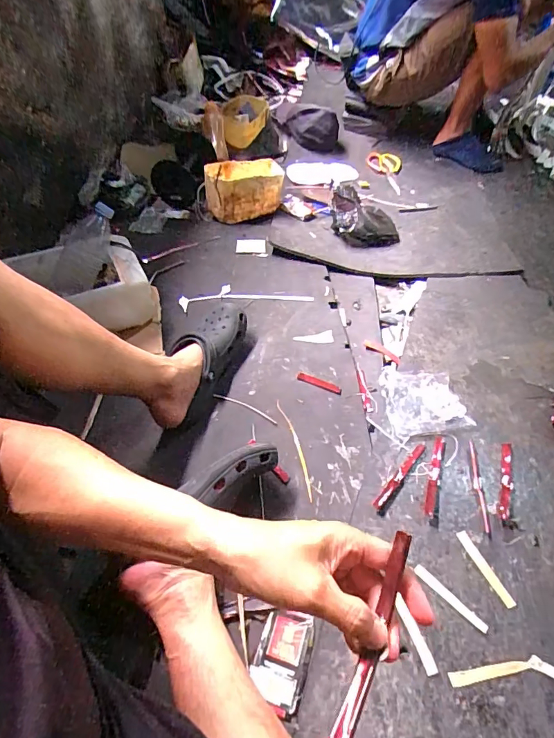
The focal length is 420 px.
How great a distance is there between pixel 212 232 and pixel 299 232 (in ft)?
0.702

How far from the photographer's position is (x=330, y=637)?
0.514m

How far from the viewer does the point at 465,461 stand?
2.171 ft

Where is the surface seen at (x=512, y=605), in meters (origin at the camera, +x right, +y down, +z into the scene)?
(0.295, 0.296, 0.530)

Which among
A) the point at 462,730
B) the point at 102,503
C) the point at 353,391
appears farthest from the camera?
the point at 353,391

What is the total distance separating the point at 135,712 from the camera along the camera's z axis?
1.312 feet

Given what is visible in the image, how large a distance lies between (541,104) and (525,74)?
14.8 centimetres

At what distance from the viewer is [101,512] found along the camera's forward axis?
1.067ft

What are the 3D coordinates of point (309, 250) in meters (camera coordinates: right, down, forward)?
(0.076, -0.279, 1.002)

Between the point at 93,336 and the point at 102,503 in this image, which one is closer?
the point at 102,503

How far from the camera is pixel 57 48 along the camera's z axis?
3.011 feet

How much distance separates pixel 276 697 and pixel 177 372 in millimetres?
441

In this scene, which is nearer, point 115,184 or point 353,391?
point 353,391

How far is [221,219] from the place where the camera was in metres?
1.045

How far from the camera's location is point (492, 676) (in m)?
0.485

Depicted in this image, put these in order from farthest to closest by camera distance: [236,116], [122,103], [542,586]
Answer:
[236,116] > [122,103] > [542,586]

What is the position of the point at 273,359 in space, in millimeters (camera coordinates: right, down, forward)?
(-7, -17, 789)

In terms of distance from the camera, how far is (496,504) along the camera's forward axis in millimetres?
613

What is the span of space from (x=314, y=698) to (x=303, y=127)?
4.406ft

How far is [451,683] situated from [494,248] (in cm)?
95.0

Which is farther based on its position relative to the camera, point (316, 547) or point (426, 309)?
point (426, 309)

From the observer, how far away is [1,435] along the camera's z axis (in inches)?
13.60

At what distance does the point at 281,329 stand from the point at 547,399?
49.9cm
